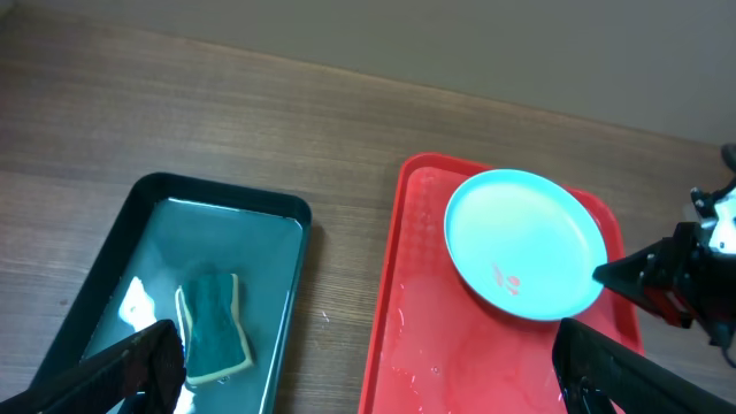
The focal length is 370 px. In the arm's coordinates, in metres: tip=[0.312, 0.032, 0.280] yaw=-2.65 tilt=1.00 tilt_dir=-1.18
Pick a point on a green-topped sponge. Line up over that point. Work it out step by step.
Green-topped sponge: at (219, 352)
Spot straight below the gripper: (318, 404)
Offset right in the picture ≈ -0.090 m
Offset up in the picture ≈ 0.037 m
Picture right, in the arm's axes = (cos(yaw), sin(yaw)) = (cos(-2.65), sin(-2.65)) = (-0.882, -0.472)
Picture up, in the arm's axes = (-sin(yaw), cos(yaw)) = (0.472, -0.882)
Move = offset right × picture right + offset up × picture up = -0.090 × (-0.882, -0.472) + 0.037 × (0.472, -0.882) = (0.097, 0.010) m
Goal = tip + move = (0.312, 0.032) + (0.097, 0.010) = (0.409, 0.042) m
Distance to move = √(0.097² + 0.010²) = 0.098 m
Already lined up (within 0.02 m)? 0.098 ≥ 0.02, so no
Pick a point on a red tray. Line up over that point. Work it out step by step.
Red tray: at (461, 357)
Spot straight below the gripper: (318, 404)
Offset right in the picture ≈ 0.144 m
Offset up in the picture ≈ 0.046 m
Picture right, in the arm's axes = (cos(yaw), sin(yaw)) = (cos(-2.65), sin(-2.65)) = (-0.882, -0.472)
Picture up, in the arm's axes = (-sin(yaw), cos(yaw)) = (0.472, -0.882)
Move = offset right × picture right + offset up × picture up = 0.144 × (-0.882, -0.472) + 0.046 × (0.472, -0.882) = (-0.105, -0.109) m
Goal = tip + move = (0.312, 0.032) + (-0.105, -0.109) = (0.207, -0.077) m
Distance to move = √((-0.105)² + (-0.109)²) = 0.151 m
Already lined up (within 0.02 m)? 0.151 ≥ 0.02, so no
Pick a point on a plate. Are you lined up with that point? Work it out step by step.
Plate: at (522, 234)
Spot straight below the gripper: (318, 404)
Offset right in the picture ≈ 0.236 m
Offset up in the picture ≈ 0.190 m
Picture right, in the arm's axes = (cos(yaw), sin(yaw)) = (cos(-2.65), sin(-2.65)) = (-0.882, -0.472)
Picture up, in the arm's axes = (-sin(yaw), cos(yaw)) = (0.472, -0.882)
Move = offset right × picture right + offset up × picture up = 0.236 × (-0.882, -0.472) + 0.190 × (0.472, -0.882) = (-0.118, -0.279) m
Goal = tip + move = (0.312, 0.032) + (-0.118, -0.279) = (0.194, -0.247) m
Distance to move = √((-0.118)² + (-0.279)²) = 0.303 m
Lined up (within 0.02 m)? 0.303 ≥ 0.02, so no
